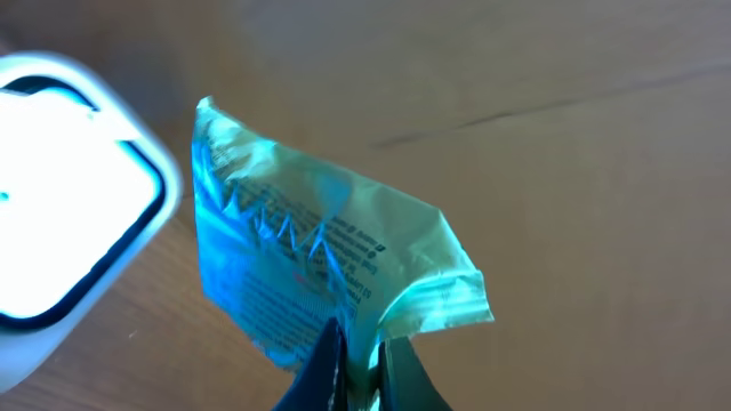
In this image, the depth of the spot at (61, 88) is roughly 147 millimeters.
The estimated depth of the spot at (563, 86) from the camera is 216 millimeters.
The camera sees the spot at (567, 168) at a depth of 256 millimeters.
